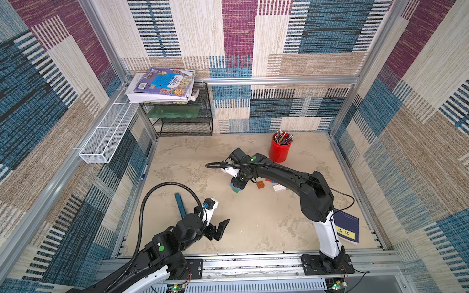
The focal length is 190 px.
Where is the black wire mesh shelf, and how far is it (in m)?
(192, 117), 0.961 m
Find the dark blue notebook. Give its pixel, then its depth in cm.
(347, 226), 84.7 cm
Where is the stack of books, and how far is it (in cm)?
(157, 85), 81.0 cm
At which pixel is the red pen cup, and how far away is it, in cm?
(281, 142), 104.2 cm
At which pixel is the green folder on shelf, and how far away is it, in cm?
(152, 111), 102.7 cm
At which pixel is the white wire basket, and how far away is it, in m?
(100, 149), 0.711 m
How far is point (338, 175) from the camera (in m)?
1.039
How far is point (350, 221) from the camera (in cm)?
86.6
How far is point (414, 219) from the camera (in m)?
0.701
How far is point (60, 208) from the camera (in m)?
0.598
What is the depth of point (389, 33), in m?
0.787
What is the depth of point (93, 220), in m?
0.738
